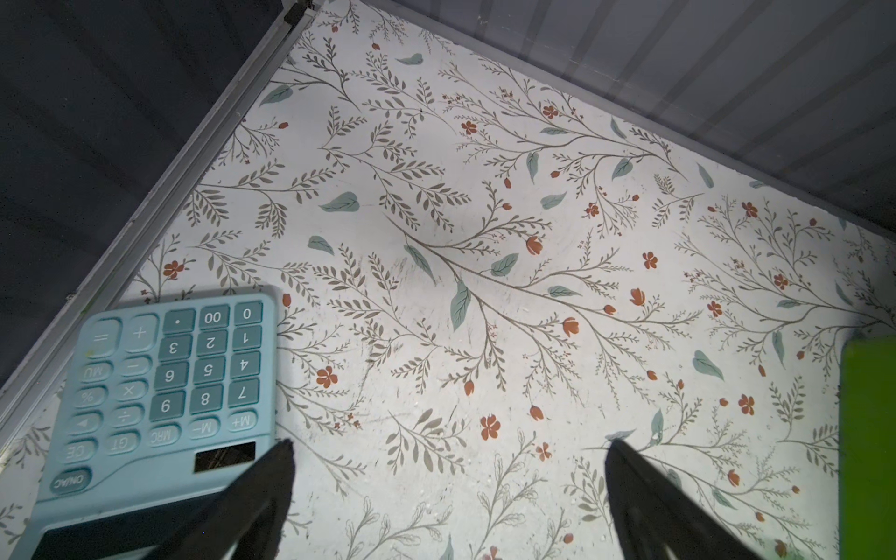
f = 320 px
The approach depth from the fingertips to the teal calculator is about 73 mm.
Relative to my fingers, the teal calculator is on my left.
